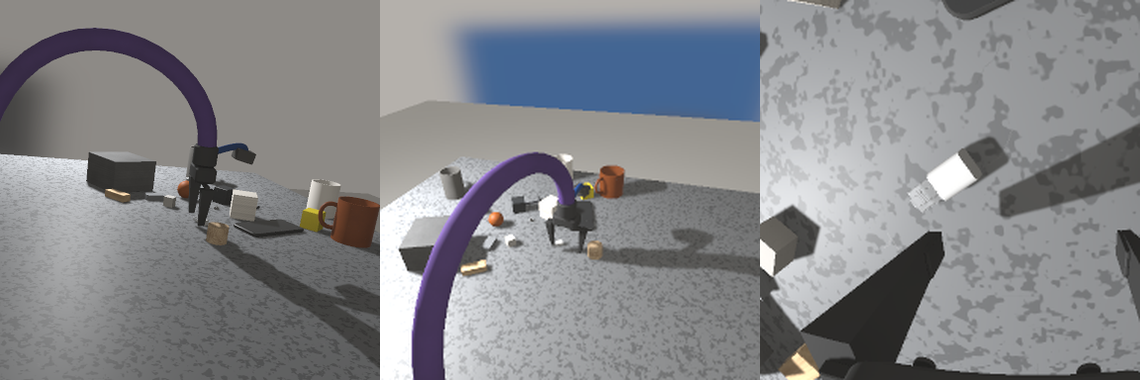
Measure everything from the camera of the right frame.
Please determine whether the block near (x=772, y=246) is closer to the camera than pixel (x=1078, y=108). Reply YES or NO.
NO
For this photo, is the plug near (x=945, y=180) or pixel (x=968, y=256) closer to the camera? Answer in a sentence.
In the comparison between the plug near (x=945, y=180) and pixel (x=968, y=256), the closer to the camera is the plug near (x=945, y=180).
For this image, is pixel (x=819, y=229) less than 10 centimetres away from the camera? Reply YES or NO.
NO
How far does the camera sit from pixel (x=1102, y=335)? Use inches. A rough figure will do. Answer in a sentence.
The estimated depth of pixel (x=1102, y=335) from the camera is 7 inches.
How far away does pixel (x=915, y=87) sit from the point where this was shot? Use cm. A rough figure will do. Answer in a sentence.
Looking through the camera, pixel (x=915, y=87) is about 16 centimetres away.
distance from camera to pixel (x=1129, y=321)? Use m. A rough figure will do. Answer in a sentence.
From the lens, pixel (x=1129, y=321) is about 0.17 metres away.
